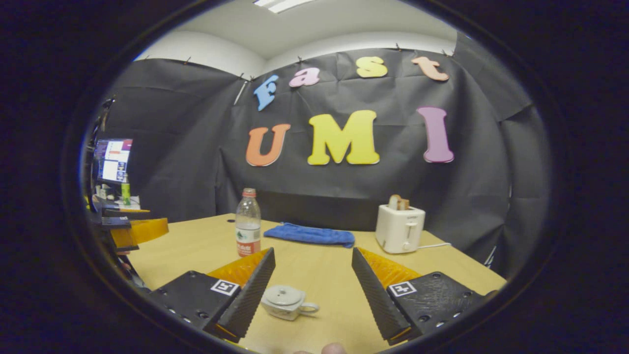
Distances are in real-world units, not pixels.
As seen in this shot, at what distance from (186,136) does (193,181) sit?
15.56 inches

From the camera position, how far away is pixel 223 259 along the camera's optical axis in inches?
13.43

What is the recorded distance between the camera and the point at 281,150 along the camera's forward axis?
0.890m

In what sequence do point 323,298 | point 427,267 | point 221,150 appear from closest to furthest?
point 323,298 < point 427,267 < point 221,150

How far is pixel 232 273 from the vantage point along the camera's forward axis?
0.085 metres

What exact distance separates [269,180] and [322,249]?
0.558 m

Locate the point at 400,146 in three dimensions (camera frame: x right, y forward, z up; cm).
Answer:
(38.2, 61.9, 18.1)

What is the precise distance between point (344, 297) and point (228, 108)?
5.268 feet

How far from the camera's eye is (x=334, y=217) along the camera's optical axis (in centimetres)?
73.8

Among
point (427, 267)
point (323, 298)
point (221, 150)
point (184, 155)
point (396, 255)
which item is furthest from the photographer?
point (221, 150)

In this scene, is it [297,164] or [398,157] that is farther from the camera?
[297,164]

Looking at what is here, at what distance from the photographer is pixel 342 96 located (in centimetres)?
78.4

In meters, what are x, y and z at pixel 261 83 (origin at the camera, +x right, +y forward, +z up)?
(-0.507, 1.109, 1.028)

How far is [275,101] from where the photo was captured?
99.5 centimetres

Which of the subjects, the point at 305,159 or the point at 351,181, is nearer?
the point at 351,181

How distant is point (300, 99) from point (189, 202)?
3.710 feet

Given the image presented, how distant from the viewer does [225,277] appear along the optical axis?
2.99 inches

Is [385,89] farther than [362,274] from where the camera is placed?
Yes

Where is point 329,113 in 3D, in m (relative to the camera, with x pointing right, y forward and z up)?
(0.076, 0.803, 0.435)

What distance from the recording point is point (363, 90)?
73.2 cm

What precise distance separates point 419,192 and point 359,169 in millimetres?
310

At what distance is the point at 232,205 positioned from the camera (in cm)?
98.3

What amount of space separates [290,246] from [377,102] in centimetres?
87.6
